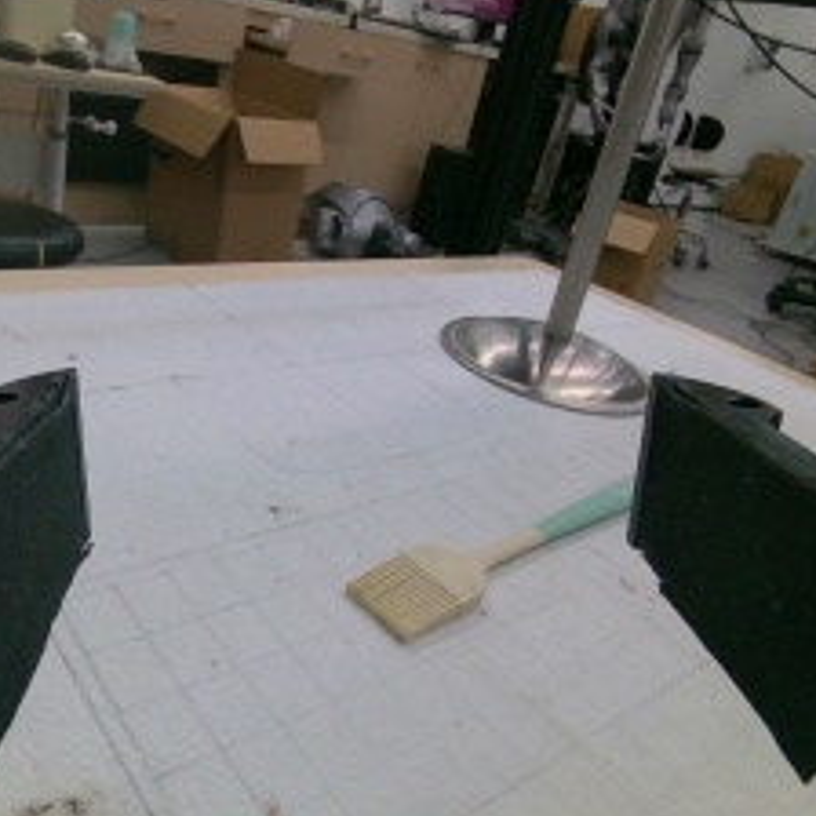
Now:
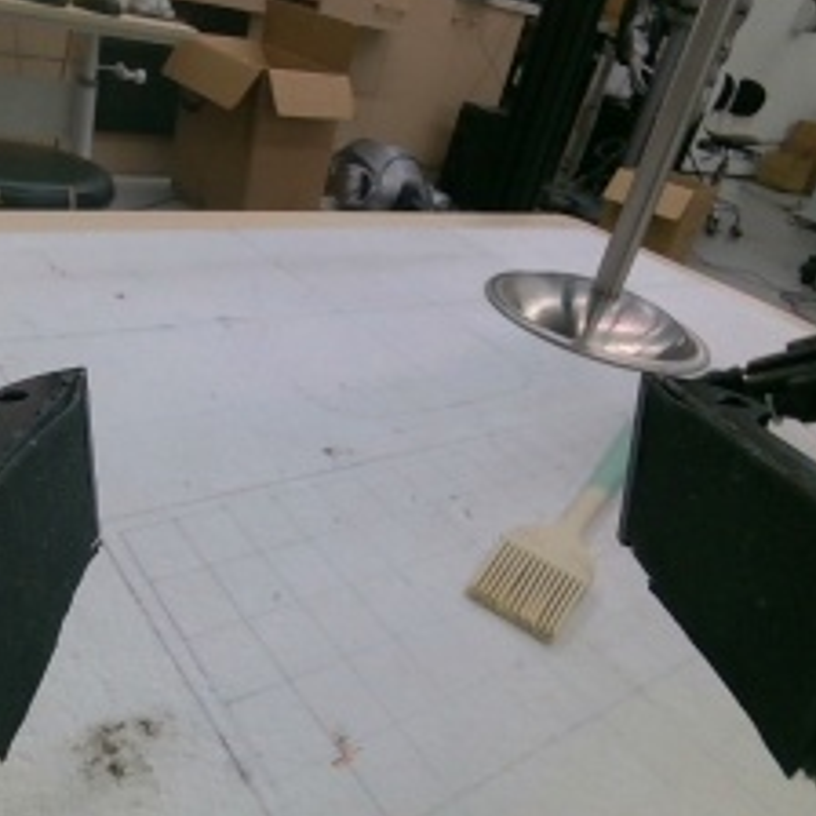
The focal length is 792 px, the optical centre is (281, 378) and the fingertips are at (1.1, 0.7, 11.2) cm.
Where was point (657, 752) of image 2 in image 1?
[594, 810]
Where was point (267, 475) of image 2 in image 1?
[211, 537]
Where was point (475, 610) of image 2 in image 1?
[415, 668]
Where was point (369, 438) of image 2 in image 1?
[317, 495]
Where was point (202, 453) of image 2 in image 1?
[146, 517]
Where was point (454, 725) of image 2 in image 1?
[389, 790]
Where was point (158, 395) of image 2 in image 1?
[104, 458]
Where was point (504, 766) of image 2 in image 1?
out of view
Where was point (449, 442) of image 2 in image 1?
[397, 495]
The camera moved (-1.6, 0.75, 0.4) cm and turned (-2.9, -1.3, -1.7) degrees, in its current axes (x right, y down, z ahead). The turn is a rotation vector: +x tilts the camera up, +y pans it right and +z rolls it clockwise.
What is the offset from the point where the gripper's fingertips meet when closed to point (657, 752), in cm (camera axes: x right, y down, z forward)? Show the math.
In image 1: (594, 810)
Lens distortion: small
Without the rotation = (594, 810) rotated by (2.9, 1.3, 1.7) degrees = (594, 772)
Shift in x = 594 - 657 = -63 px
Pixels from centre = 594 - 281 = 313 px
Depth = (focal length · move right - pixels from centre · move ahead) / shift = (792 · (-1.6) - 313 · 0.4) / (-63) = (-1267.2 - 125.2) / (-63) = -1392.4 / (-63) = 22.1 cm
Right of the camera ≈ 10.7 cm
Down from the camera ≈ 10.6 cm
From the fingertips = (right, down, depth) - fingertips = (10.7, 10.6, 22.1) - (1.1, 0.7, 11.2) = (9.6, 9.9, 10.9) cm
Between the fingers? no
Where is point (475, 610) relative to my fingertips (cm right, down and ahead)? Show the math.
In image 1: (415, 668)
Lens distortion: small
Without the rotation = (415, 668) rotated by (2.9, 1.3, 1.7) degrees = (423, 628)
Shift in x = 423 - 475 = -52 px
Pixels from centre = 423 - 281 = 142 px
Depth = (focal length · move right - pixels from centre · move ahead) / shift = (792 · (-1.6) - 142 · 0.4) / (-52) = (-1267.2 - 56.8) / (-52) = -1324 / (-52) = 25.5 cm
Right of the camera = (x - centre x) · depth / focal length = (475 - 281) · 25.5 / 792 = 6.2 cm
Down from the camera = (y - centre y) · depth / focal length = (610 - 378) · 25.5 / 792 = 7.5 cm
From the fingertips = (right, down, depth) - fingertips = (6.2, 7.5, 25.5) - (1.1, 0.7, 11.2) = (5.1, 6.8, 14.3) cm
Between the fingers? no
